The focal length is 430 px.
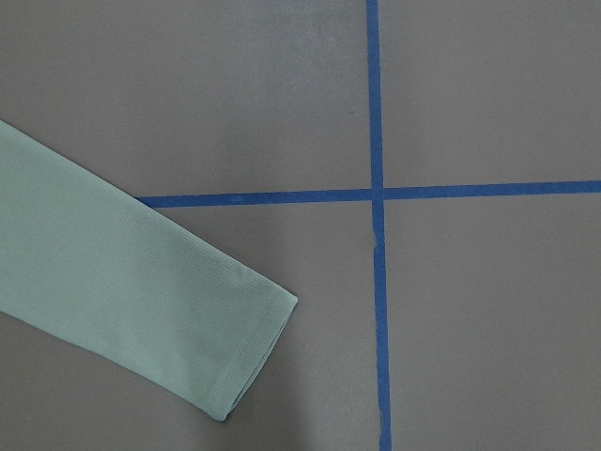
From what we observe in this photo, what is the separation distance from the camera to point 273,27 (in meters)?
0.379

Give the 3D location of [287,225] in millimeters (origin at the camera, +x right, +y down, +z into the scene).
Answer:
(-12, 2, 374)

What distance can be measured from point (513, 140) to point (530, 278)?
117 millimetres

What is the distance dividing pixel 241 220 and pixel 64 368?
20.4 centimetres

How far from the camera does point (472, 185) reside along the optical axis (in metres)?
0.368

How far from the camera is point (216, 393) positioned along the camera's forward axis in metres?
0.373

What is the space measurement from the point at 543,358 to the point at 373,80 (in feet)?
0.901

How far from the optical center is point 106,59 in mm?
386

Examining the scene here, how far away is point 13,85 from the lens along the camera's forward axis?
38.9cm

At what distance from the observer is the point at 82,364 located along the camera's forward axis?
38.0 centimetres

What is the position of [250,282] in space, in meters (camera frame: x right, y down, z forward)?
(-0.044, 0.050, 0.374)

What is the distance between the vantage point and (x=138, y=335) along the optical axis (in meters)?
0.378

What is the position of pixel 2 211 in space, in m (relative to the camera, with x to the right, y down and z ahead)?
(-0.267, -0.011, 0.387)

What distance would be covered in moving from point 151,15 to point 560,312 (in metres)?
0.435

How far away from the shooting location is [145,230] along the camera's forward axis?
38.0cm

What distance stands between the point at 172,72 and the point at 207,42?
40mm

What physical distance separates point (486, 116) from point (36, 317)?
1.407 ft

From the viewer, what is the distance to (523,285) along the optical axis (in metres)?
0.364
